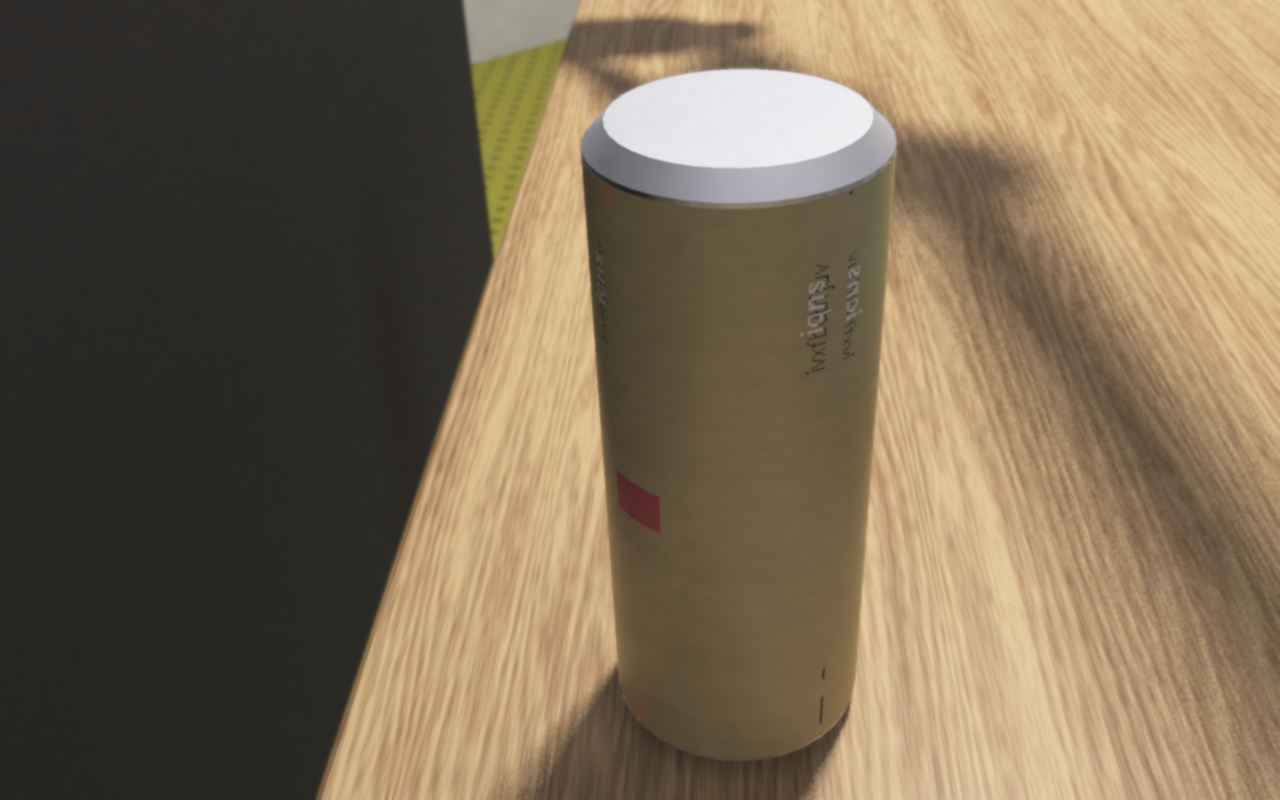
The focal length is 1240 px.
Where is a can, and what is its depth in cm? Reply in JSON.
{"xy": [738, 395], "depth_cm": 20.7}
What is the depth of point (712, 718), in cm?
25.1
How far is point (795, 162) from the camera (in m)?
0.19
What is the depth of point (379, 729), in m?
0.27
